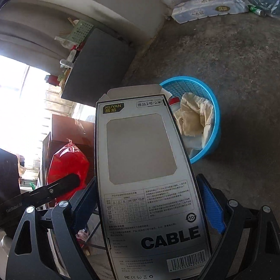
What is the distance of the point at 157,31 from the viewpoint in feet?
2.558

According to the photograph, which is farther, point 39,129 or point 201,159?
point 39,129

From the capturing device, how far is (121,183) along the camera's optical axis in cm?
9.2

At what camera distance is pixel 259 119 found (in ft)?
1.019

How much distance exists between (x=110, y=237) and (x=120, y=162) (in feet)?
0.187

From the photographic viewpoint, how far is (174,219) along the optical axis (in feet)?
0.250

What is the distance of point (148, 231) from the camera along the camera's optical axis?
0.240 ft

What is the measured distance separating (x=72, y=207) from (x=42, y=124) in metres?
2.408

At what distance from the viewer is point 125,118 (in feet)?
0.404

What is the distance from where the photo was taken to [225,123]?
0.408m

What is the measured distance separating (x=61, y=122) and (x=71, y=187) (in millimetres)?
817

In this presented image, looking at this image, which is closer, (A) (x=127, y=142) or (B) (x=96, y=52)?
(A) (x=127, y=142)

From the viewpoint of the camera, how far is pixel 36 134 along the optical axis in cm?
179.2

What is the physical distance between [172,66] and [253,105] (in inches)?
18.31

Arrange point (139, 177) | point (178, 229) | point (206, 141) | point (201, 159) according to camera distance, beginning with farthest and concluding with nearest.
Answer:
1. point (201, 159)
2. point (206, 141)
3. point (139, 177)
4. point (178, 229)

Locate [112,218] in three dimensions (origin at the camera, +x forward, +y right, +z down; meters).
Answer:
(0.079, -0.020, 0.054)

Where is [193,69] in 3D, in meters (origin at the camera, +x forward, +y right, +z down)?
(0.532, 0.249, -0.343)
